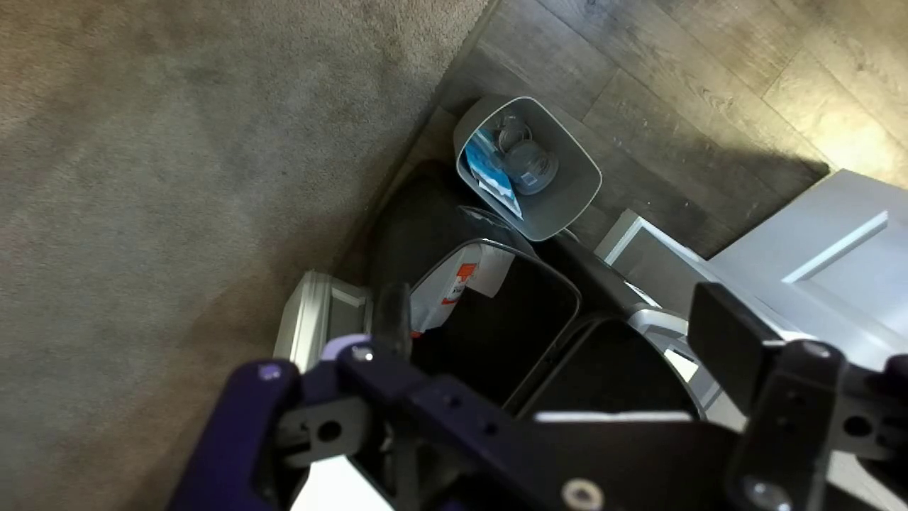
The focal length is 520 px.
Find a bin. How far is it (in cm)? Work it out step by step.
Pixel: (553, 208)
Edge pixels: (484, 202), (561, 125)
Apparent size = √((561 - 484)² + (202 - 125)²) = 109 px
Physical size ≈ 22.0 cm
Depth = focal length × physical size / apparent size = 520 × 22.0 / 109 = 105.0 cm
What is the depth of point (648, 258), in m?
1.313
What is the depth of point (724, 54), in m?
1.284
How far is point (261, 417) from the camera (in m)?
0.093
